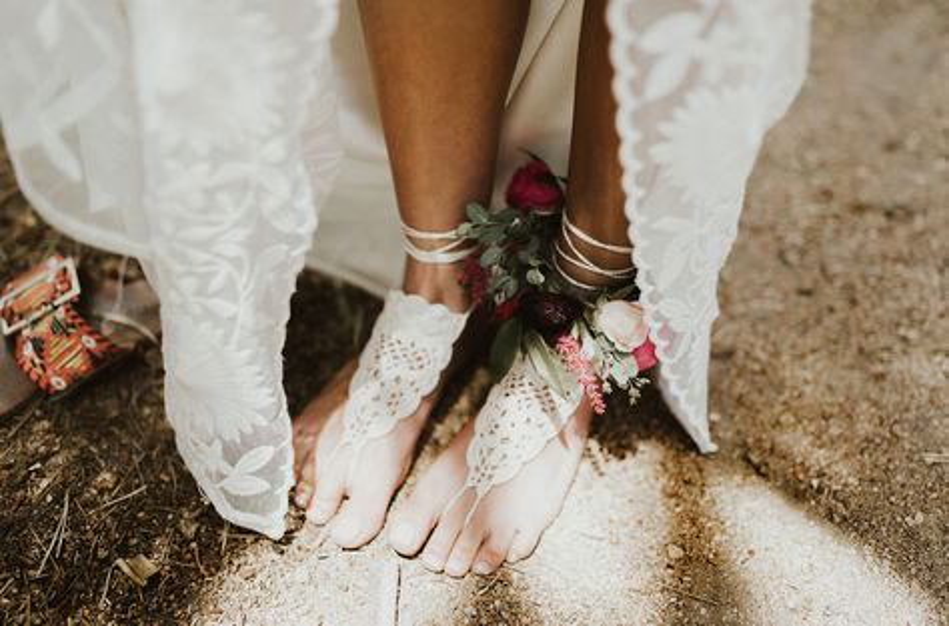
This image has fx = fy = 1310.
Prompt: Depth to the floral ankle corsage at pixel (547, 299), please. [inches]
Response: About 31.8 inches from the camera.

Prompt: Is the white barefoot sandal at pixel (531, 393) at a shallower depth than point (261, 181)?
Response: no

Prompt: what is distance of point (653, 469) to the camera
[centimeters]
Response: The camera is 86.1 centimeters from point (653, 469).

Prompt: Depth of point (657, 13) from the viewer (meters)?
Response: About 0.619 meters.

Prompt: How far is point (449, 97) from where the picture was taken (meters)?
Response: Roughly 0.754 meters.

